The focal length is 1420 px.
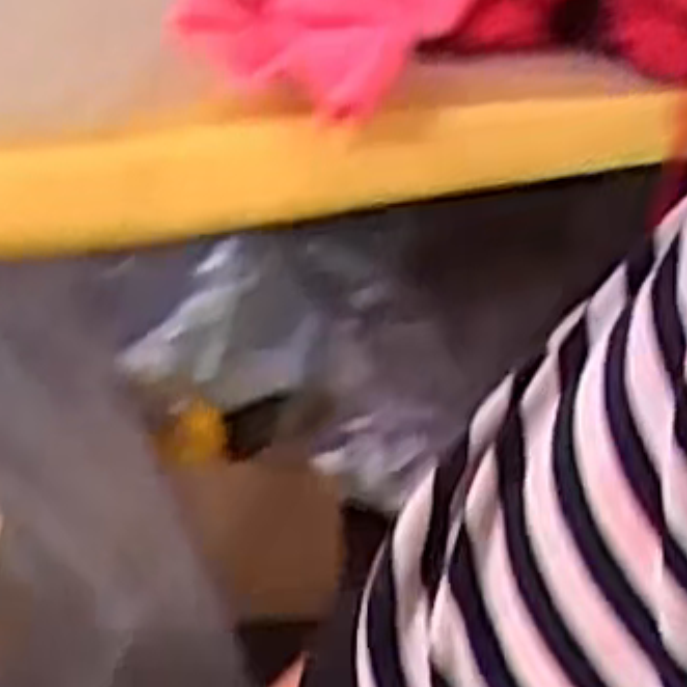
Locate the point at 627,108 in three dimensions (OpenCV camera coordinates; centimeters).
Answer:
(16.7, -13.7, 86.8)

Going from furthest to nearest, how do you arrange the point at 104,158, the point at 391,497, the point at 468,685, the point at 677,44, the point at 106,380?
the point at 106,380
the point at 391,497
the point at 677,44
the point at 104,158
the point at 468,685

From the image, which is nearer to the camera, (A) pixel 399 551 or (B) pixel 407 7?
(A) pixel 399 551

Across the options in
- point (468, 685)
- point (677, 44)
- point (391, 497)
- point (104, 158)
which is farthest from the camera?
point (391, 497)

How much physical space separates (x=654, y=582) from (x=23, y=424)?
0.633m

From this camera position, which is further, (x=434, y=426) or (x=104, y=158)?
(x=434, y=426)

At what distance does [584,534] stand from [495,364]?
96.1cm

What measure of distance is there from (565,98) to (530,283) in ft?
1.107

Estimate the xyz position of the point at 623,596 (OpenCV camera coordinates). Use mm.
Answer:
(49, 44, 248)

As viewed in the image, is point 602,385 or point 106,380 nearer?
point 602,385

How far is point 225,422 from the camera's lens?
112.6 centimetres

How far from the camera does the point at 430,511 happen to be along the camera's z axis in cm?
29.6

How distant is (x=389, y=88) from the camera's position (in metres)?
0.816

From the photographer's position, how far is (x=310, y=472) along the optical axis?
1051mm

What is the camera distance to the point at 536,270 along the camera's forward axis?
1.178 m

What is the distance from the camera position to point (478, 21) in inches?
34.35

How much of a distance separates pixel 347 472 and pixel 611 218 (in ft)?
0.963

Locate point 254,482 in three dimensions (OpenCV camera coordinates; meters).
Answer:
(-0.065, 0.101, 1.032)

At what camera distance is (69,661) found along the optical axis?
918 millimetres

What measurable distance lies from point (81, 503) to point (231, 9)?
317 mm

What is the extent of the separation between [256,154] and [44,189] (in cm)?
12.0

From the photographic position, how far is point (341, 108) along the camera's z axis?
2.601 feet

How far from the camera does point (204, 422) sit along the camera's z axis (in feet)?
3.675
